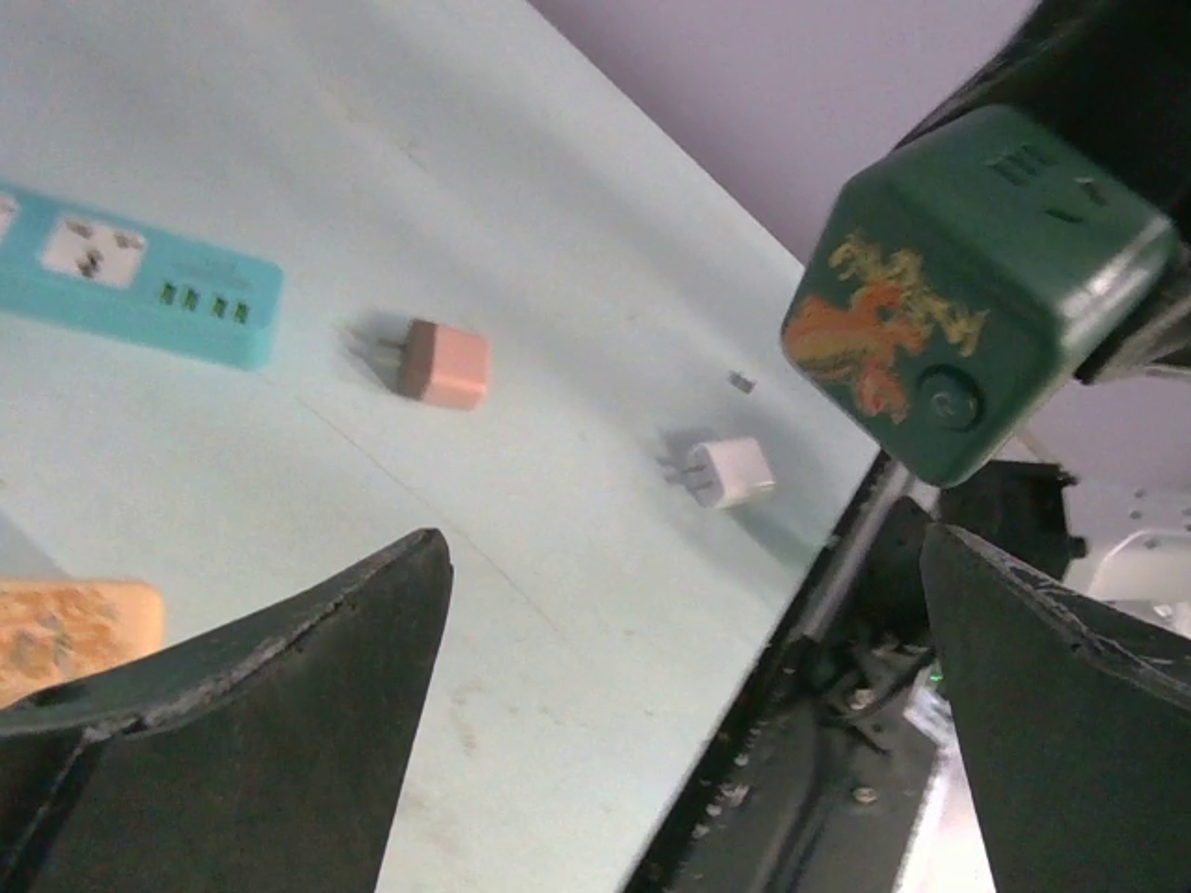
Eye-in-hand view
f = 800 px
Prompt: Which way, left or right in the camera's view, would the white two-prong plug @ [728, 473] move if kicked on the side turned away from the dark green adapter cube @ [990, 255]?
Response: right

Prompt: Imagine a barrier running down the right edge of the frame. Which would be nearer to it sideways, the white two-prong plug @ [728, 473] or the dark green adapter cube @ [990, 255]?
Response: the dark green adapter cube

